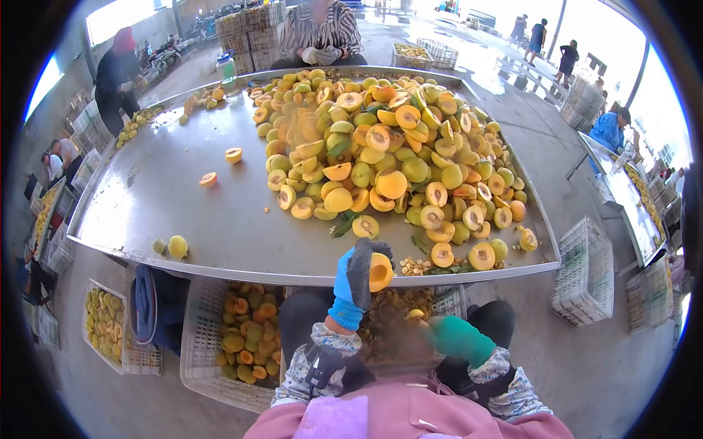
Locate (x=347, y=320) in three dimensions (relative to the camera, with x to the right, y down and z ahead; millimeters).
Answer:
(-14, 153, 323)

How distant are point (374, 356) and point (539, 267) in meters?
0.586

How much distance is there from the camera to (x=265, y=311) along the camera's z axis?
2.380ft

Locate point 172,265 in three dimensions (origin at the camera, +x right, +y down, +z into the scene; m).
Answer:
(-0.458, 0.111, 0.414)

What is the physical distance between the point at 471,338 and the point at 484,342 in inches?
1.02

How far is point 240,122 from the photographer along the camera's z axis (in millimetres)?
810

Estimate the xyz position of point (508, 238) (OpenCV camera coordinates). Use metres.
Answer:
(0.459, 0.055, 0.569)

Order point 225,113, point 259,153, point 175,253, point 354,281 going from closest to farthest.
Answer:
point 354,281 → point 175,253 → point 259,153 → point 225,113

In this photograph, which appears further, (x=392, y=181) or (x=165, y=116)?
(x=165, y=116)

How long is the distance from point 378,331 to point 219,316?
581 millimetres

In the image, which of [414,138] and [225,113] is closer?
[414,138]

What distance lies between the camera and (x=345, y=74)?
100.9 cm

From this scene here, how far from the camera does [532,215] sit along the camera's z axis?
0.580m

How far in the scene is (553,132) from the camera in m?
1.601

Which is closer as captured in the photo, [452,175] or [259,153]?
[452,175]

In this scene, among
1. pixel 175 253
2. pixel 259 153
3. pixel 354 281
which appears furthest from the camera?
pixel 259 153

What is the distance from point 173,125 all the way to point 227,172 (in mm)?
700

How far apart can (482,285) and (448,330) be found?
26.42 inches

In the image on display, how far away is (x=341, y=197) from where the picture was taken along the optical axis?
530 mm

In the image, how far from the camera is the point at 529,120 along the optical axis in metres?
1.683

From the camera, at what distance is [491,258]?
0.484 meters

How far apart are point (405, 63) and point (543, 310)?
2130 mm

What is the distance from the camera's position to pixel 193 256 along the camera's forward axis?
0.491 meters
